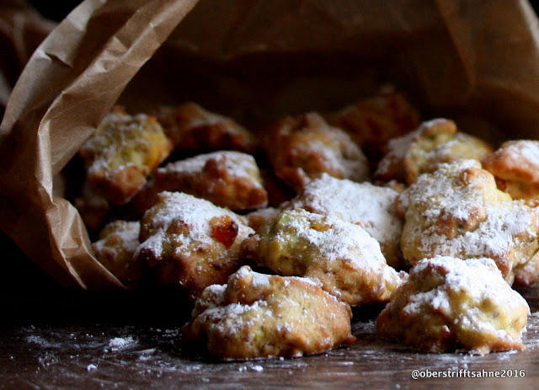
1. Say the depth of the powdered sugar dusted cookie at (268, 318). (Unit: millimeters) No need to be exact. Number only.
295
2. Does point (482, 80) sit beyond the 200 millimetres mark from the camera? (yes/no)
yes
3. Using depth, how far is point (530, 276) from the powdered sugar dusted cookie at (268, 318) (millimeters)? No need to be exact. Number only.
106
4. So how far away from us is point (114, 80) in this picture (millimeters)? No need to be exact. Number only.
345
5. Give me the depth of point (155, 240). (Unit: millimeters) No need to be exact. Number only.
342
6. So how far away from us is point (530, 276) in this picture (millimeters)? No need to be exact. Number only.
353
7. How far are point (114, 80) and point (482, 80) from each other (millimeters)? No need to be exact. Number only.
149
